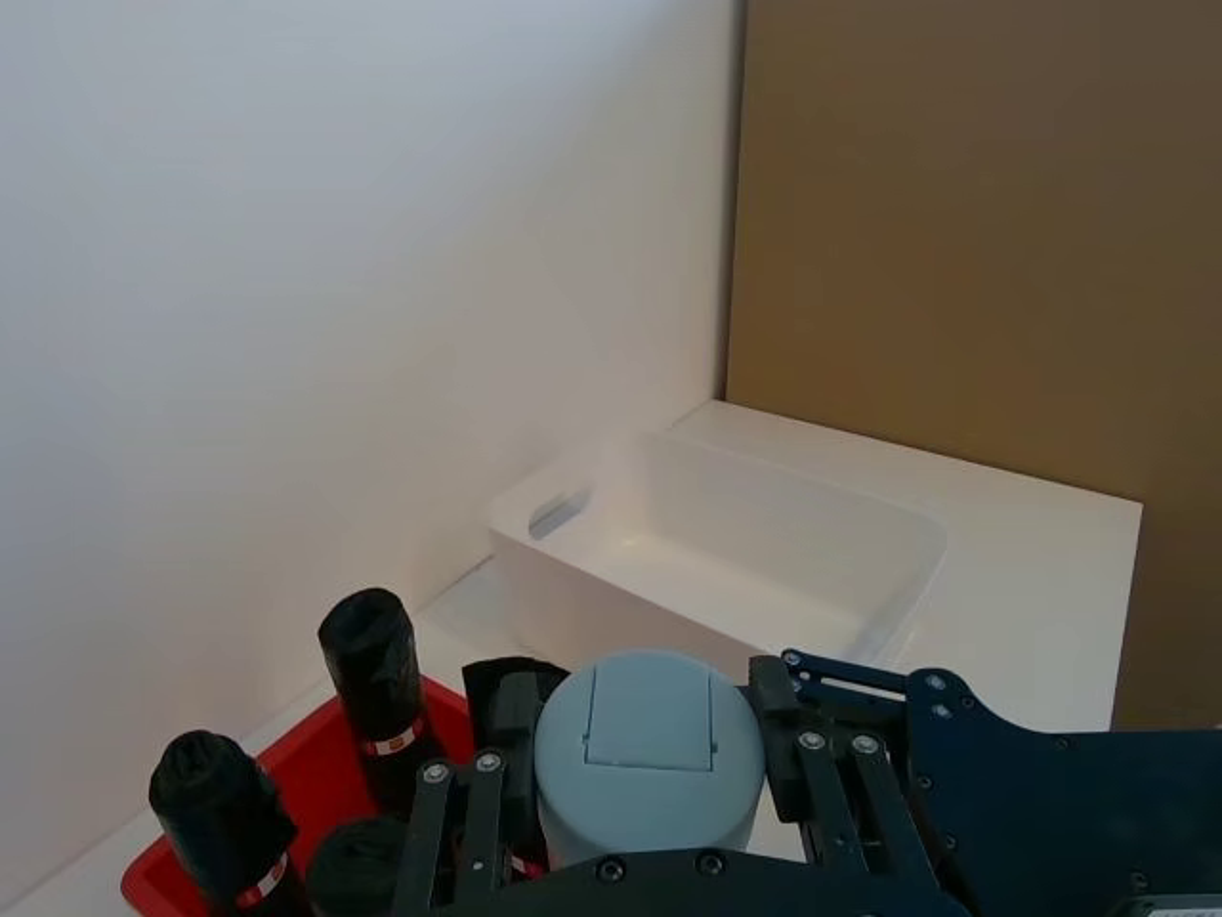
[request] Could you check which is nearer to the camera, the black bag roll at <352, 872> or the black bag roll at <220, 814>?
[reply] the black bag roll at <352, 872>
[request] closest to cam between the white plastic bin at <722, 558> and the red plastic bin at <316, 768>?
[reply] the red plastic bin
